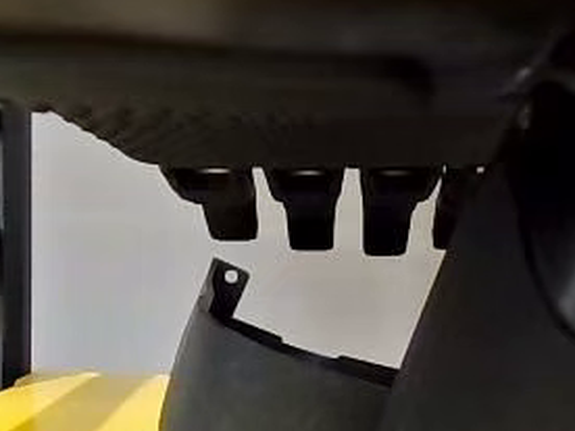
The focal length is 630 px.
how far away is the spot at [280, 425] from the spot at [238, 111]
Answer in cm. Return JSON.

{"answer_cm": 4.9}

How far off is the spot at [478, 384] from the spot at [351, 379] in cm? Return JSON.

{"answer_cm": 2.6}

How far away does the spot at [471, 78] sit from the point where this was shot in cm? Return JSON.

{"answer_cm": 5.9}

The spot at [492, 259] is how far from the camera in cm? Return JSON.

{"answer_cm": 6.2}

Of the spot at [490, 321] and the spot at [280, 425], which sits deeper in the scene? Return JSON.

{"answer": "spot at [280, 425]"}

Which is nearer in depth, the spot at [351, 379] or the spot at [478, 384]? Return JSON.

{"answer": "spot at [478, 384]"}

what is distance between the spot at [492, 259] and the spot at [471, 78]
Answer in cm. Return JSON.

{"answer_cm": 1.8}

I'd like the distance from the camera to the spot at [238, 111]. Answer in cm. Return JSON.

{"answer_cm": 7.0}

